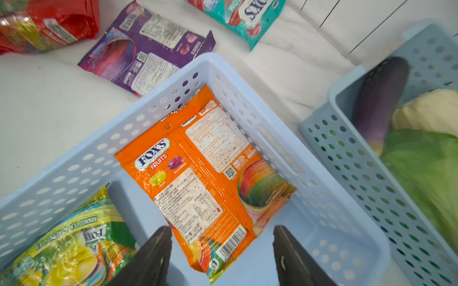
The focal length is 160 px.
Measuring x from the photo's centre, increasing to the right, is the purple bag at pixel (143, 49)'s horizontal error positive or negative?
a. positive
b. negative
b
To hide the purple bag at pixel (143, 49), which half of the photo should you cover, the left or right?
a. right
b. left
b
